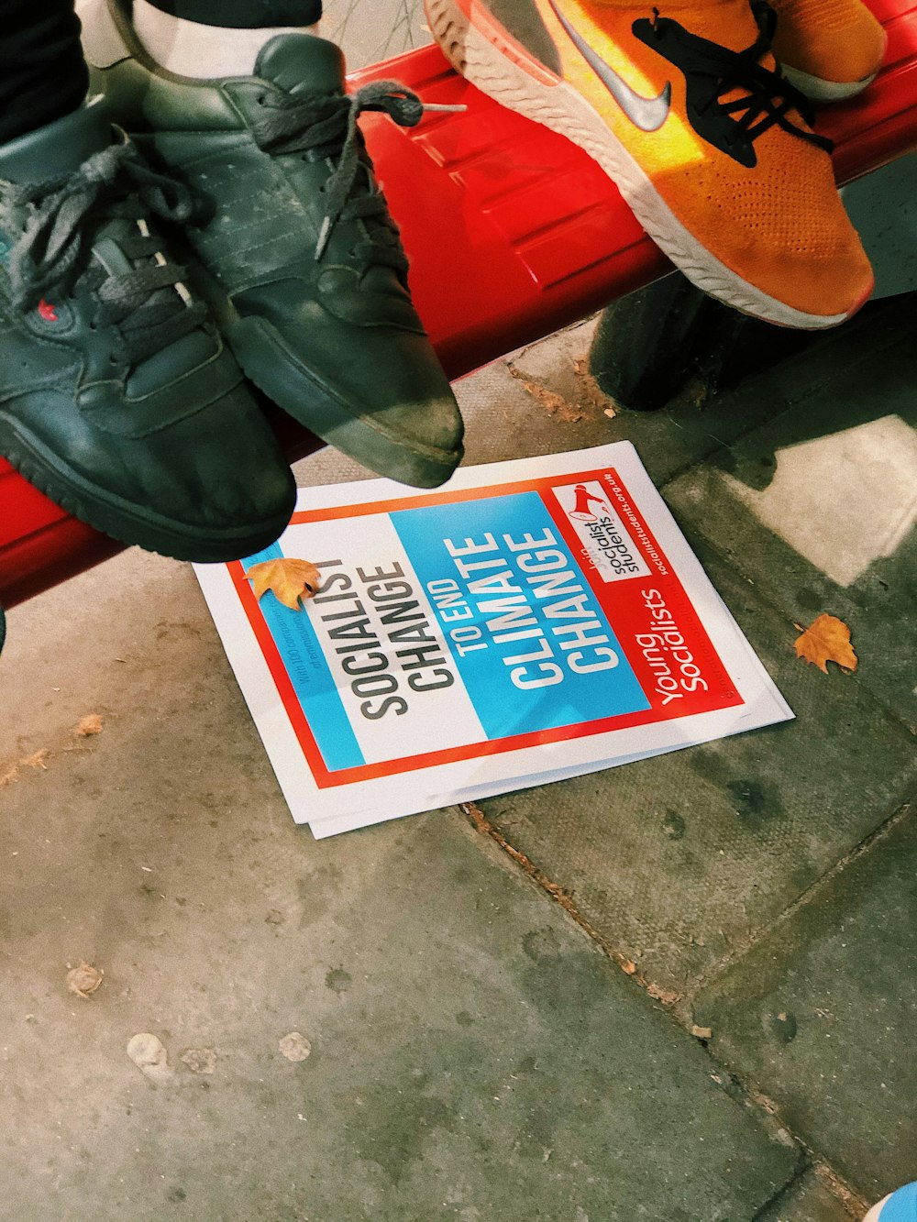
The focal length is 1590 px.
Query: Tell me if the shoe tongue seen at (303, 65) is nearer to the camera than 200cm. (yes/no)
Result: yes
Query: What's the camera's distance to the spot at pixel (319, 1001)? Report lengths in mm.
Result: 1253mm
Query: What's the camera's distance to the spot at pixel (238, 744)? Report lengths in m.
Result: 1.347m
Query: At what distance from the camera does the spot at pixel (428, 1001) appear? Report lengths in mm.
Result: 1268mm
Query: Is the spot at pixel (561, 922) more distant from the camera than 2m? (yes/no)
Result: no
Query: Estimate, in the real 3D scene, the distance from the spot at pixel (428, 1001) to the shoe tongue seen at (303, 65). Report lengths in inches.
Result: 28.0in
